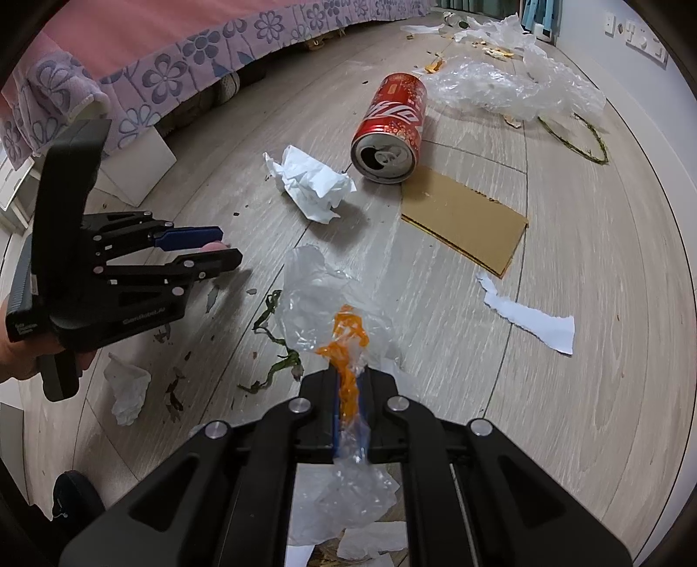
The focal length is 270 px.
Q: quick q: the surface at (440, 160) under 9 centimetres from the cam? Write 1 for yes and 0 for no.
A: 0
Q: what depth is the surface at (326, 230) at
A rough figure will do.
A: around 19 centimetres
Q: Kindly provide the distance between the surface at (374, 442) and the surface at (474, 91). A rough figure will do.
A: around 33 centimetres
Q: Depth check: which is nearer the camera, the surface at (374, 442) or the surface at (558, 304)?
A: the surface at (374, 442)
